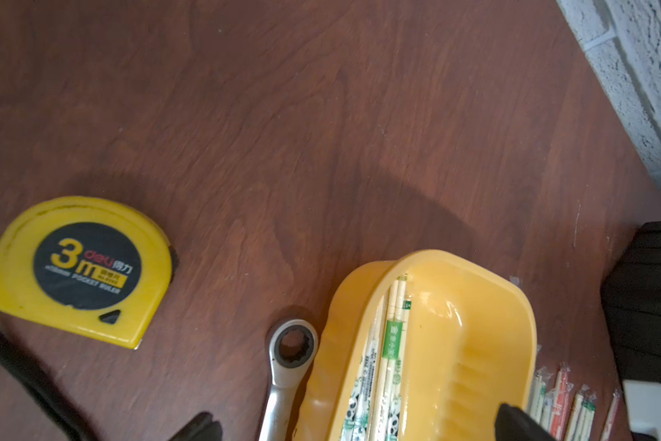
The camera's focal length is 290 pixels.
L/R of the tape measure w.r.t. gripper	Left.
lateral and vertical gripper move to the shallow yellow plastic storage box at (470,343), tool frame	Right by 3.8 inches; down by 4.0 inches.
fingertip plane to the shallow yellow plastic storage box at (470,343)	5.3 inches.
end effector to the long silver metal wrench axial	3.3 inches.
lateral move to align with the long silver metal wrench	Left by 1.8 inches.
